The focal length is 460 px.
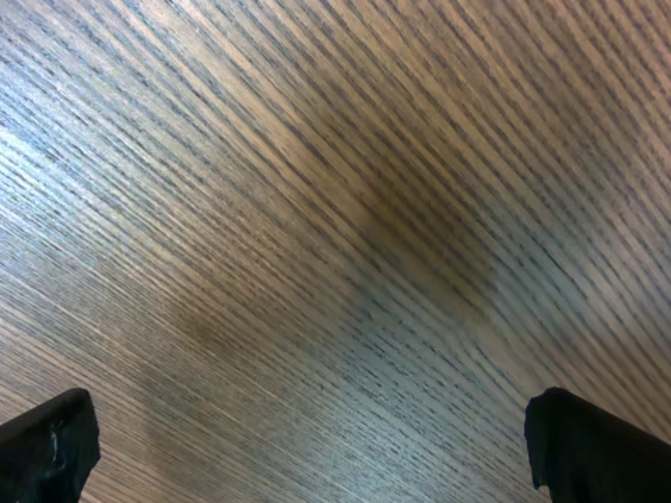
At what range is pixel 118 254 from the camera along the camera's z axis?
0.10 m

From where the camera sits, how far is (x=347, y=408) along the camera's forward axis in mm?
124

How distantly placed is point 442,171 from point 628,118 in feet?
0.12

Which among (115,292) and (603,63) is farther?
(115,292)

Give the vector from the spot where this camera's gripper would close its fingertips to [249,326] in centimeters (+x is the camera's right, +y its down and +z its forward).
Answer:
(-1.7, -1.5, 1.8)

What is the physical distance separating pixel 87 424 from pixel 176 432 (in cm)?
4.3

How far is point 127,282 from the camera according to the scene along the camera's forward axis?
10.8cm

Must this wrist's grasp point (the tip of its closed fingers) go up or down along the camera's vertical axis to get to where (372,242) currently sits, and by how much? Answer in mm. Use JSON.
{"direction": "up", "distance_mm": 36}

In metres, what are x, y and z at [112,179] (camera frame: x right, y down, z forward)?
(-0.049, -0.016, 0.097)

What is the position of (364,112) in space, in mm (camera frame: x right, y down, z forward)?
(6, -28, 91)

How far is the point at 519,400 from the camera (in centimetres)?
12.2

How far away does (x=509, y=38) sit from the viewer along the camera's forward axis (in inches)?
3.39

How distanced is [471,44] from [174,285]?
8.3cm

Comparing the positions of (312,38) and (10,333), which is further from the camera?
(10,333)

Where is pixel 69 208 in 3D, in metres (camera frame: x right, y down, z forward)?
(-0.060, -0.010, 0.100)

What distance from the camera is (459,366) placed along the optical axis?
0.386 ft

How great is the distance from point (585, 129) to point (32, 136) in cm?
11.5

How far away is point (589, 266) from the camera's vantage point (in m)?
0.11

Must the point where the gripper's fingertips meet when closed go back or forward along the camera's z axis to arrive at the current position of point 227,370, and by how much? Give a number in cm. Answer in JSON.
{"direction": "forward", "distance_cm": 2.4}

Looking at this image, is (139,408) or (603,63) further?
(139,408)

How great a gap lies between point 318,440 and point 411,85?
0.10 metres

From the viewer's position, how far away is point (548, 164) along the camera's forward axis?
9.6cm

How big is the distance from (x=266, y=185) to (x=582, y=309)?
0.08 m

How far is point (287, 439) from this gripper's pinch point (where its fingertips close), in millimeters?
41

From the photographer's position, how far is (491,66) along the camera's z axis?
8.8cm
